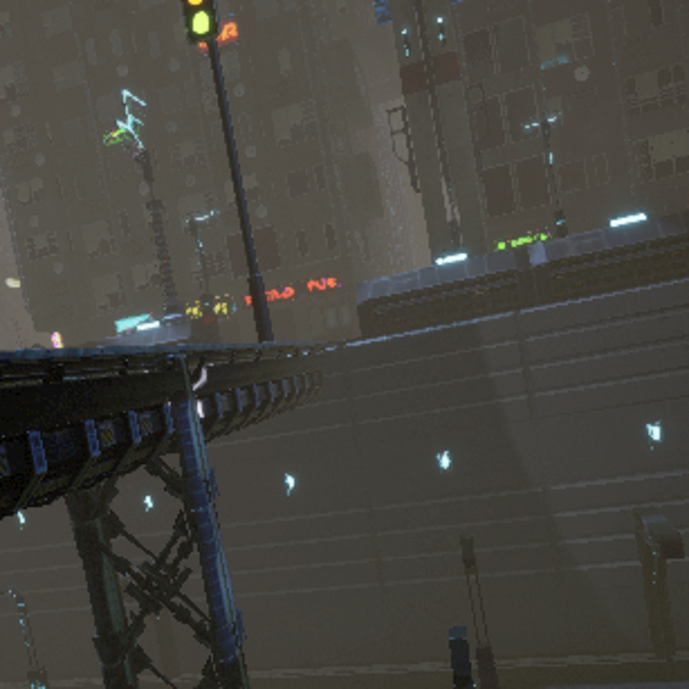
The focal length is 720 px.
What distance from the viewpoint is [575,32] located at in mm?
35802

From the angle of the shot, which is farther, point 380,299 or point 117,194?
point 117,194

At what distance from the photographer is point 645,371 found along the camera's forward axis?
24447 mm

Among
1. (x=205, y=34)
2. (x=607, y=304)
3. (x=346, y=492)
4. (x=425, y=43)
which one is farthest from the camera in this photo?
(x=425, y=43)

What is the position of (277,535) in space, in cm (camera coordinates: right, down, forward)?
(-268, 734, 2657)

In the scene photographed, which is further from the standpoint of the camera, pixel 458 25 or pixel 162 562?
pixel 458 25

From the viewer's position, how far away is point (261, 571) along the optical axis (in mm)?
26712

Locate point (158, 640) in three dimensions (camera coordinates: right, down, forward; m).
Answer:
(-7.48, 11.85, 26.69)

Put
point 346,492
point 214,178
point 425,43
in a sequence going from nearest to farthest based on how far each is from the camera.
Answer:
point 346,492
point 425,43
point 214,178

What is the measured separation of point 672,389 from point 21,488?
21.3 meters

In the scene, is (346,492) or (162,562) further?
(346,492)

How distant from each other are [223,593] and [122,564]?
84.0 inches

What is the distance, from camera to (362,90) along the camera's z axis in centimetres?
4409

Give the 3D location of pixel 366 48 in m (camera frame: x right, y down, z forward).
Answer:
(0.95, -18.97, 50.24)

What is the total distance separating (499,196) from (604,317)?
11.9 metres

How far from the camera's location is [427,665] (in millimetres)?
25448

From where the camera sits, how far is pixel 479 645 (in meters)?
20.8

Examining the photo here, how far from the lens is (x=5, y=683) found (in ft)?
94.1

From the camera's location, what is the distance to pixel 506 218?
34632 millimetres

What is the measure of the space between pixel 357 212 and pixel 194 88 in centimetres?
1050

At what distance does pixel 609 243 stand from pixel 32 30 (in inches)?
1301

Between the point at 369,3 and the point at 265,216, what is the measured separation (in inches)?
808

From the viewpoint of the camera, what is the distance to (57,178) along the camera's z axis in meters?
39.7
